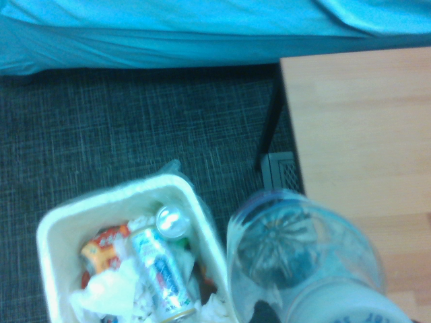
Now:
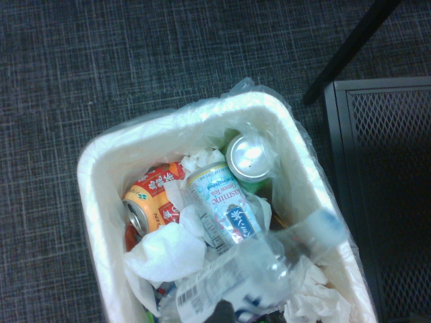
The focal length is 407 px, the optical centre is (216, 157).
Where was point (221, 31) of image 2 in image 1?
[186, 111]
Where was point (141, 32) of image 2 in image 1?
[120, 113]
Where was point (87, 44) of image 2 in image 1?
[76, 124]
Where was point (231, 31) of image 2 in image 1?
[196, 109]
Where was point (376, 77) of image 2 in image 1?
hidden
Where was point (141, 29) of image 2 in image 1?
[120, 110]
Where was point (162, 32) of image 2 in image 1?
[138, 112]
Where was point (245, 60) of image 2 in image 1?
[205, 134]
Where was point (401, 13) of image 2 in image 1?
hidden
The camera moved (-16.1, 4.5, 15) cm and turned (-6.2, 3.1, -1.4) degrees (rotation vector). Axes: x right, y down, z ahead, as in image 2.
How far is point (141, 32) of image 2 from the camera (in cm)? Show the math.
In image 1: (120, 113)
Lens distortion: small
With the camera's turn undone = (120, 113) rotated by (6.2, -3.1, 1.4) degrees = (96, 64)
Disparity in x = 96 - 141 = -45 px
Pixels from centre = 96 - 216 = -120 px
Depth = (focal length * move right - pixels from centre * move ahead) / disparity = (407 * (-16.1) - (-120) * 15) / (-45) = (-6552.7 - (-1800)) / (-45) = -4752.7 / (-45) = 105.6 cm
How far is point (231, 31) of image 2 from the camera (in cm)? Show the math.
In image 1: (196, 109)
Lens distortion: small
With the camera's turn undone = (196, 109) rotated by (6.2, -3.1, 1.4) degrees = (175, 63)
Disparity in x = 175 - 231 = -56 px
Pixels from centre = 175 - 216 = -41 px
Depth = (focal length * move right - pixels from centre * move ahead) / disparity = (407 * (-16.1) - (-41) * 15) / (-56) = (-6552.7 - (-615)) / (-56) = -5937.7 / (-56) = 106.0 cm
